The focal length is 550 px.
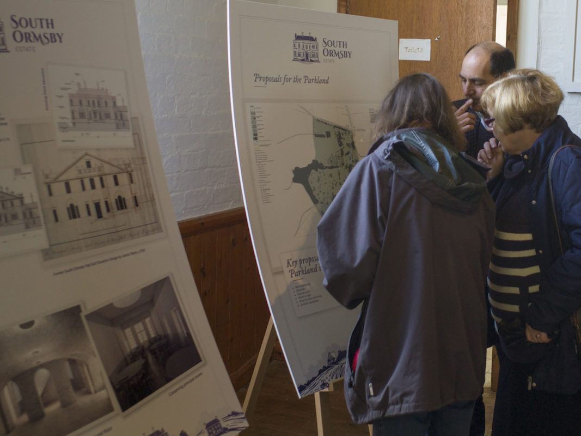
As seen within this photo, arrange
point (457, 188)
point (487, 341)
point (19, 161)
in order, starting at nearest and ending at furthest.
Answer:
point (19, 161) < point (457, 188) < point (487, 341)

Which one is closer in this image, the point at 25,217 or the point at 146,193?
the point at 25,217

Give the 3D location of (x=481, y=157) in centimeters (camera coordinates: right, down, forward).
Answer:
(63, -20, 184)

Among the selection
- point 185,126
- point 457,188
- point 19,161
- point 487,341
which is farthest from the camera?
point 185,126

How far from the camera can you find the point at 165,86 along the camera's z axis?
2321 mm

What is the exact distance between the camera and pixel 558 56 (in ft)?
8.60

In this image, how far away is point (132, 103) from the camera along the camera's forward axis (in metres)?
1.34

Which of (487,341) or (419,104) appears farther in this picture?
(487,341)

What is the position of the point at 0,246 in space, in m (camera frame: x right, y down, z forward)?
(-0.55, 0.05, 1.04)

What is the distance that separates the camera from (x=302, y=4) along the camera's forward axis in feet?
10.4

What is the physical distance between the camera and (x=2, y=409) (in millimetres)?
1002

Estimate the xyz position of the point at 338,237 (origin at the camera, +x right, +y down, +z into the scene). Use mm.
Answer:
(116, 47, 1346)

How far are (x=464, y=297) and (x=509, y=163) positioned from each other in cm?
49

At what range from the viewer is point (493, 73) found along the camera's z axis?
6.90ft

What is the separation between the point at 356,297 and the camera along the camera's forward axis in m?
1.36

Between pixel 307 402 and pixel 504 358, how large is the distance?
4.19ft

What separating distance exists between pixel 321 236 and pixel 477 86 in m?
1.15

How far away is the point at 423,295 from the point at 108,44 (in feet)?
3.10

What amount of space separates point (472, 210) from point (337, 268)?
354mm

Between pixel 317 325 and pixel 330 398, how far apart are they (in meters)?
1.25

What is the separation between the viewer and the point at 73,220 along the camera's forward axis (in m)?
1.17

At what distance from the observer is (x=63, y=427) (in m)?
1.08

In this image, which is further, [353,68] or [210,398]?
[353,68]
